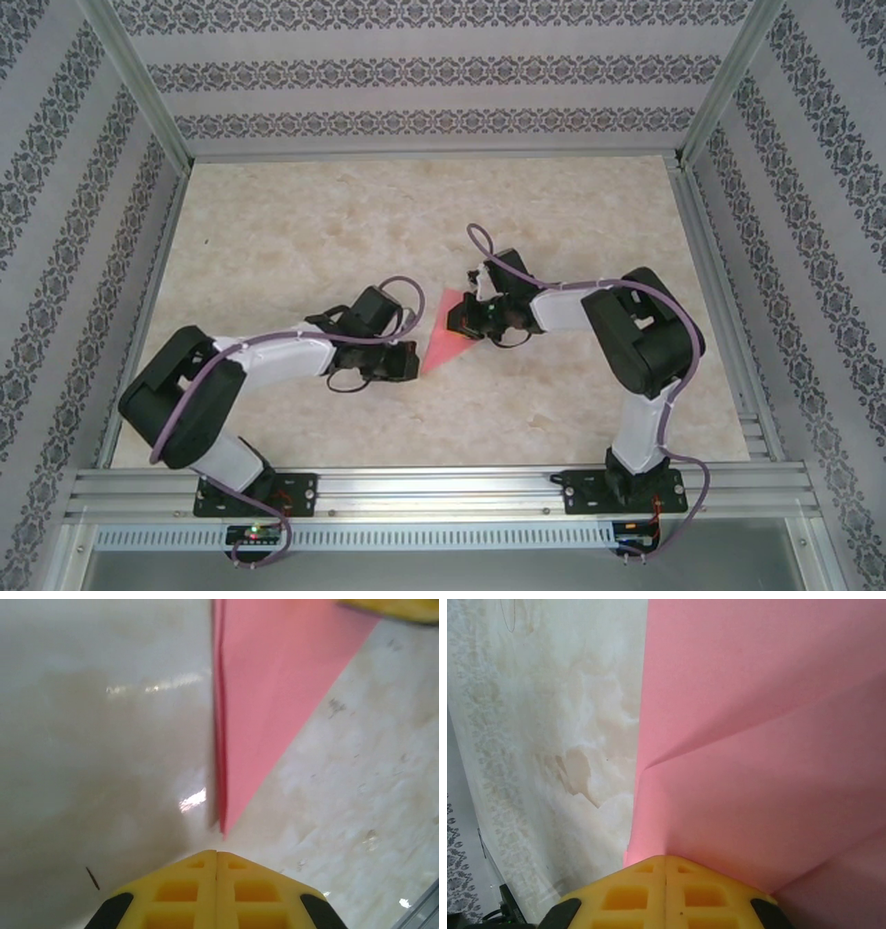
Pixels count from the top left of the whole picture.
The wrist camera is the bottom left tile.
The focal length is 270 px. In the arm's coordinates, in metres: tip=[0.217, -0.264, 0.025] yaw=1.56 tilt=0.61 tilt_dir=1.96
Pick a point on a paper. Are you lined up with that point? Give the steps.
Paper: at (267, 688)
Going straight down, the gripper lands at: (197, 846)
Offset right in the image ~ 0.031 m
Offset up in the image ~ 0.060 m
Image right, in the arm's axes = (cos(yaw), sin(yaw)) = (cos(1.56), sin(1.56)) = (0.011, 1.000)
Image up, in the arm's axes = (-sin(yaw), cos(yaw)) = (-1.000, 0.011)
Move = offset right * image right + offset up * image up = 0.031 * (0.011, 1.000) + 0.060 * (-1.000, 0.011) = (-0.060, 0.032) m
New position = tip + move = (0.217, -0.264) + (-0.060, 0.032) = (0.157, -0.232) m
Length of the move = sqrt((-0.060)**2 + 0.032**2) = 0.068 m
Lined up (within 0.02 m)? 0.068 >= 0.02, so no
